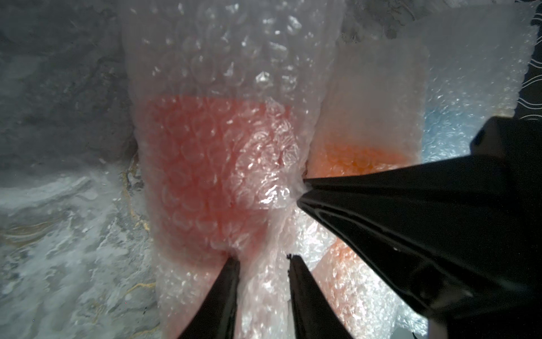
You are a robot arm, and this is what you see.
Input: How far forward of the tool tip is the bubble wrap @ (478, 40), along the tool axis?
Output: 0.140 metres
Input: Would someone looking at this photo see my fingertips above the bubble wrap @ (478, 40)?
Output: no
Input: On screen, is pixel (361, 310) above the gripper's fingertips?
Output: no
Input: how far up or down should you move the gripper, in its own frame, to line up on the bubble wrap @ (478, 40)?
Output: up: 0.103 metres
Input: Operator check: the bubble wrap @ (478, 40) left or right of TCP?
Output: right
